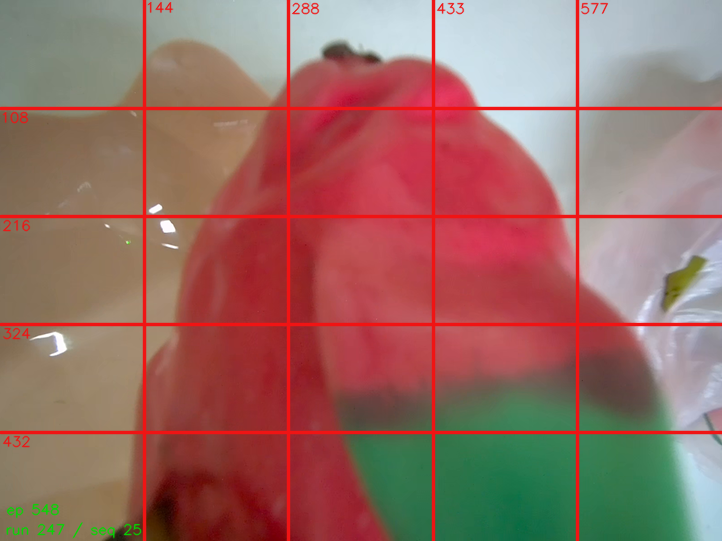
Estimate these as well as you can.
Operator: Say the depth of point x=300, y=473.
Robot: 3 in
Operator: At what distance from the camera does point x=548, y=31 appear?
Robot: 11 in
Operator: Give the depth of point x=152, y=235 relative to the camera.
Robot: 7 in
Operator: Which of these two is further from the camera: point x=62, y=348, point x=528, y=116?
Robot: Point x=528, y=116
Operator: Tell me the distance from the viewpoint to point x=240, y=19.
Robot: 9 in
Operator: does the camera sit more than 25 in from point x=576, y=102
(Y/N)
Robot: N
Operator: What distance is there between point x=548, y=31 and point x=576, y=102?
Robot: 3 in
